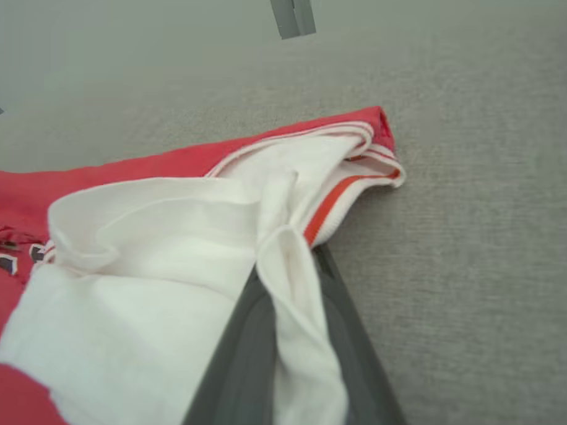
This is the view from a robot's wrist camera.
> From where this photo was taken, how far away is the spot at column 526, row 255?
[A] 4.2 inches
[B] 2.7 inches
A
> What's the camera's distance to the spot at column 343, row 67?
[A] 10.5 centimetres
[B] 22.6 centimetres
B
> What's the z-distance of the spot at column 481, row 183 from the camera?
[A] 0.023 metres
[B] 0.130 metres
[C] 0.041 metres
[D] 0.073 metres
B
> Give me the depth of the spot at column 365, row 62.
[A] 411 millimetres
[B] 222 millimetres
B
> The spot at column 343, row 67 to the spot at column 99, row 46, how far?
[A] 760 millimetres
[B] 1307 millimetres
A
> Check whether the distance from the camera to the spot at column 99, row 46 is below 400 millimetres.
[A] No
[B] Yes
A
